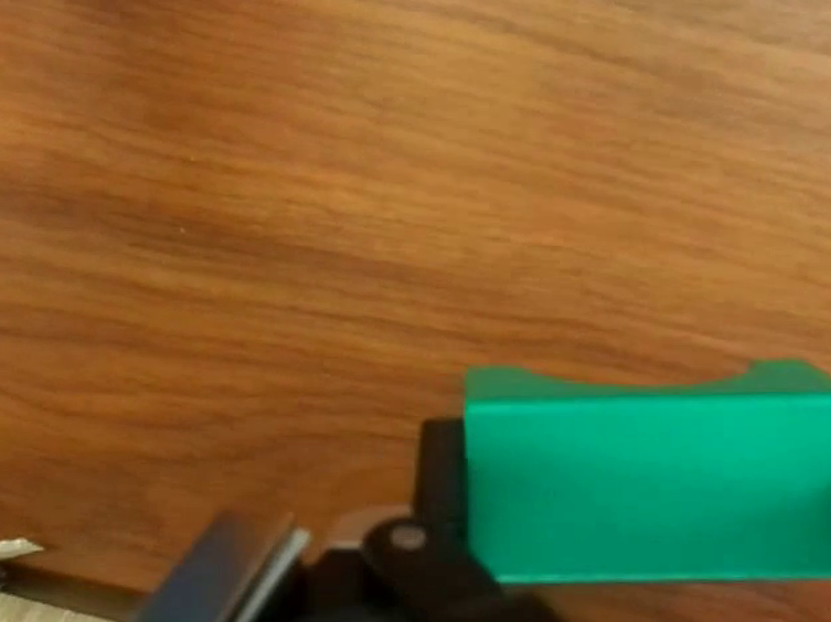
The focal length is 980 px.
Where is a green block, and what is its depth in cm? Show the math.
Location: (664, 484)
Edges: (663, 389), (666, 580)
Apparent size = √((666 − 663)² + (580 − 389)²) = 191 px
True size ≈ 3.0 cm
Distance = focal length × true size / apparent size = 980 × 3.0 / 191 = 15.4 cm
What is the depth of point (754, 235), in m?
0.23
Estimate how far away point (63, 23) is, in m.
0.22
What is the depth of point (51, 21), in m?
0.22
